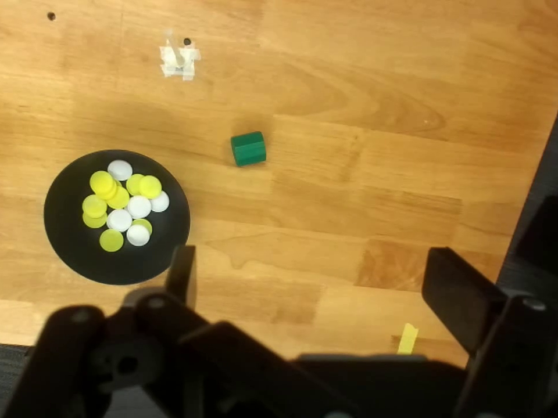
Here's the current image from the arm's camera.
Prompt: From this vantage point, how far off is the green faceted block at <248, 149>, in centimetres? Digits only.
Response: 52.3

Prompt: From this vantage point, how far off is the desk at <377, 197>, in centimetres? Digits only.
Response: 59.8

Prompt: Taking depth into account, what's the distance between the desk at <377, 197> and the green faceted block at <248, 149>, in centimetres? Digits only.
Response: 20.7

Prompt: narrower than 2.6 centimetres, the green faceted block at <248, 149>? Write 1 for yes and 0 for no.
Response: 0

